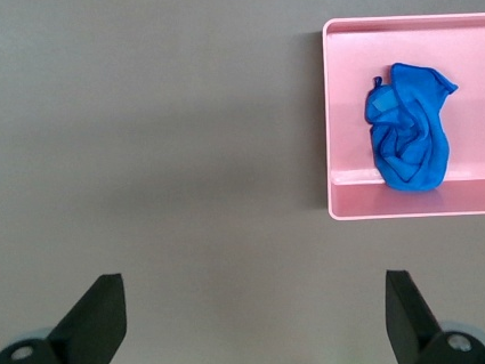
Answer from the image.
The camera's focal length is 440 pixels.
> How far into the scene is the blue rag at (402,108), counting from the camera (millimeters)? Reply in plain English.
The distance from the camera to the blue rag at (402,108) is 587 mm.
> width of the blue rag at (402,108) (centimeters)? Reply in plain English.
To fit around the blue rag at (402,108), the fingers should spread 9.7 cm.
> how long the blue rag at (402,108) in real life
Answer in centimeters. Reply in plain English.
The estimate for the length of the blue rag at (402,108) is 16.8 cm.
